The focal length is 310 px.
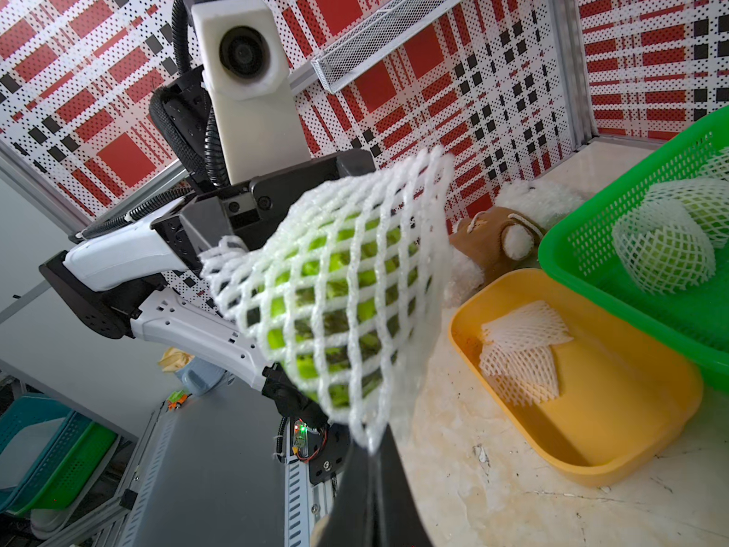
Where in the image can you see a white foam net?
(341, 295)

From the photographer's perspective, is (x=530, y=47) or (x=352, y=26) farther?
(x=530, y=47)

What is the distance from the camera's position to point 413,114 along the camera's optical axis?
25.97 inches

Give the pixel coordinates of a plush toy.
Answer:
[495, 232]

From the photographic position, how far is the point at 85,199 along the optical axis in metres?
0.599

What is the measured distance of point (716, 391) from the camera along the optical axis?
306 millimetres

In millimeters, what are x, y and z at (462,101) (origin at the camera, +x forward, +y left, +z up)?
(672, -214, 349)

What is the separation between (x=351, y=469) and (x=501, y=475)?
35.9 centimetres

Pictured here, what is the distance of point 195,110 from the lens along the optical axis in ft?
0.697

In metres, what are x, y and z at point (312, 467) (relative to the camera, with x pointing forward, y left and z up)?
(0.472, 0.078, -0.274)

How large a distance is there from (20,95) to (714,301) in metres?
1.037

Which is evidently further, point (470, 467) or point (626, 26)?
point (626, 26)

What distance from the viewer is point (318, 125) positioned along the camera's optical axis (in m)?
0.626

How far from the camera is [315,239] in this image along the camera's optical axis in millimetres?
99

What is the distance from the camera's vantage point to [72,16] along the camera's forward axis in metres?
0.486

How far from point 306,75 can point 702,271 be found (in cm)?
63.4

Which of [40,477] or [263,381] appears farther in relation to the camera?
[40,477]

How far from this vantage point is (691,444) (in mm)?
290

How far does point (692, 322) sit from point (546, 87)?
1.860 feet
